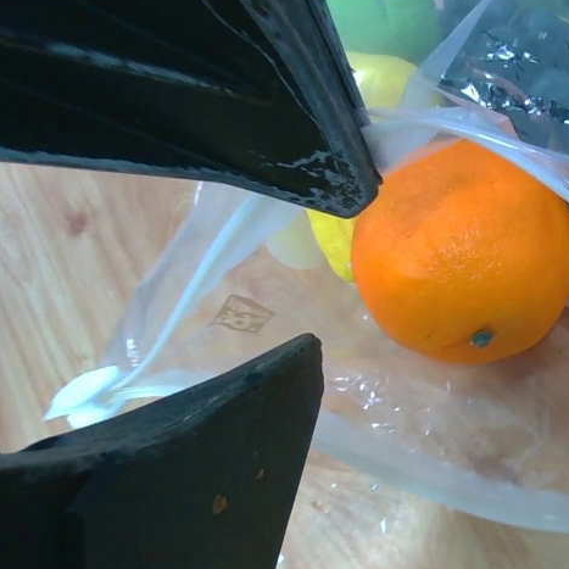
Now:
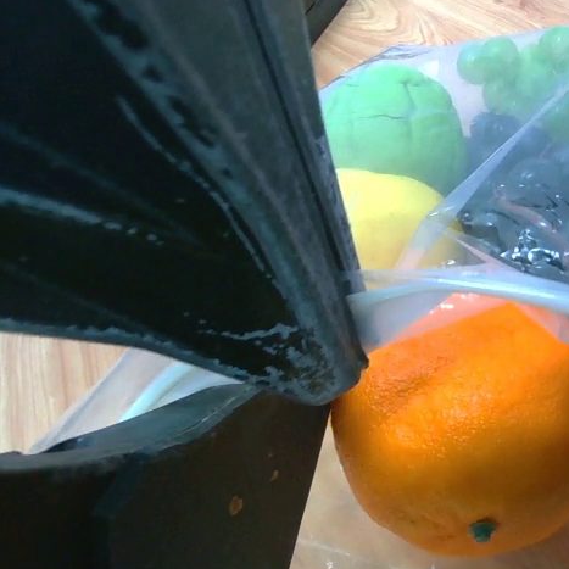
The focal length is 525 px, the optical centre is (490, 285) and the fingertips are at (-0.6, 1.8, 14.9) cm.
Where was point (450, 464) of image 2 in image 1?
[452, 287]
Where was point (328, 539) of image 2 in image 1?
[356, 368]
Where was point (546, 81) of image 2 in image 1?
out of view
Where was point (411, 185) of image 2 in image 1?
[391, 62]
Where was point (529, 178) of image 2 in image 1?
[498, 45]
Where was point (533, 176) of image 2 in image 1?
[501, 42]
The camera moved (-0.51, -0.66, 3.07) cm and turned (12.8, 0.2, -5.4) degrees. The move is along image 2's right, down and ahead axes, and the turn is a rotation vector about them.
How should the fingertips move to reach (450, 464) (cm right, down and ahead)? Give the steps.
In image 1: (452, 287)
Lens distortion: small
Corrected for the turn = (452, 287) rotated by (-12.8, -0.2, 5.4) degrees = (443, 402)
Shift in y = 402 - 464 = -62 px
Pixels from centre = 402 - 285 = 117 px
Depth = (focal length · move down - pixels from centre · move ahead) / shift = (525 · (-0.66) - 117 · 3.07) / (-62) = (-346.5 - 359.19) / (-62) = -705.69 / (-62) = 11.4 cm
Right of the camera = (x - centre x) · depth / focal length = (450 - 490) · 11.4 / 525 = -0.9 cm
Down from the camera = (y - centre y) · depth / focal length = (464 - 285) · 11.4 / 525 = 3.9 cm
Offset = (right, down, depth) - fingertips = (-0.9, 3.9, 11.4) - (-0.6, 1.8, 14.9) = (-0.3, 2.1, -3.5) cm
Between the fingers? maybe
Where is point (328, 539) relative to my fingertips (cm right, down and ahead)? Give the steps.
In image 1: (356, 368)
Lens distortion: small
Corrected for the turn = (356, 368) rotated by (-12.8, -0.2, 5.4) degrees = (332, 480)
Shift in y = 480 - 539 = -59 px
Pixels from centre = 480 - 285 = 195 px
Depth = (focal length · move down - pixels from centre · move ahead) / shift = (525 · (-0.66) - 195 · 3.07) / (-59) = (-346.5 - 598.65) / (-59) = -945.15 / (-59) = 16.0 cm
Right of the camera = (x - centre x) · depth / focal length = (328 - 490) · 16.0 / 525 = -4.9 cm
Down from the camera = (y - centre y) · depth / focal length = (539 - 285) · 16.0 / 525 = 7.7 cm
Offset = (right, down, depth) - fingertips = (-4.9, 7.7, 16.0) - (-0.6, 1.8, 14.9) = (-4.3, 5.9, 1.1) cm
Between the fingers? no
